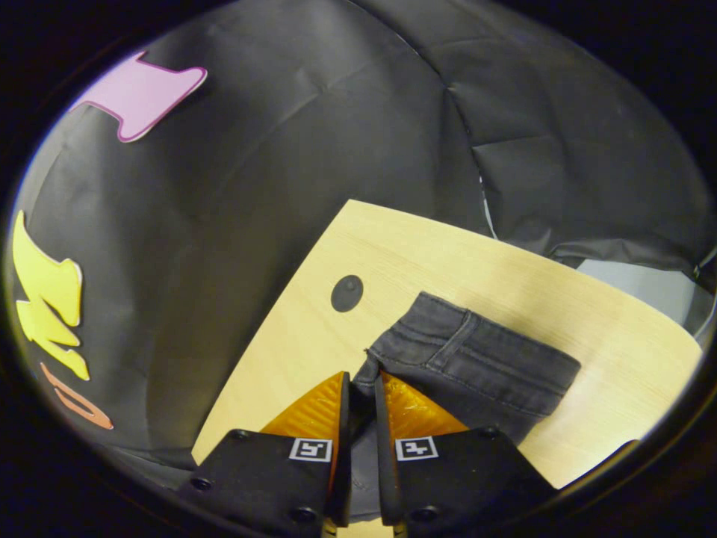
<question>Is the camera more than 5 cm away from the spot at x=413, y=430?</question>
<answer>Yes.</answer>
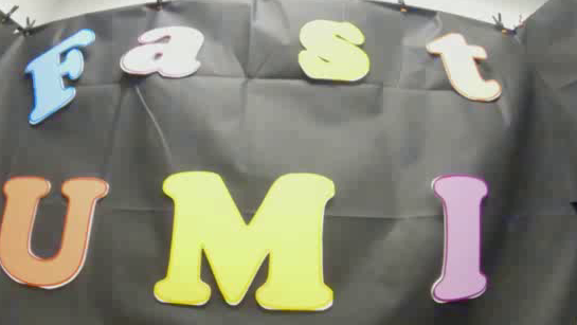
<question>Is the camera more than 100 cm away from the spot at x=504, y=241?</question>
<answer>No.</answer>
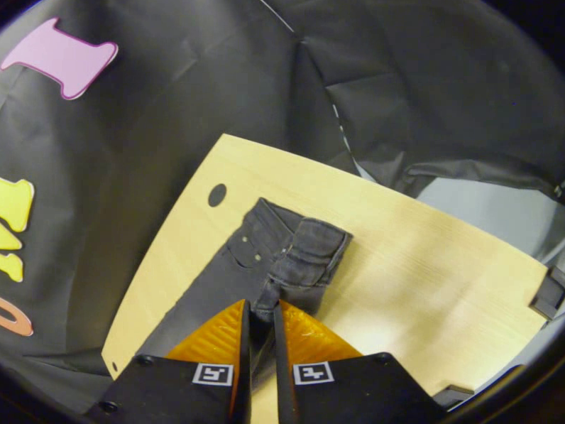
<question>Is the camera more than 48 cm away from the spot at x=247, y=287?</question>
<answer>No.</answer>
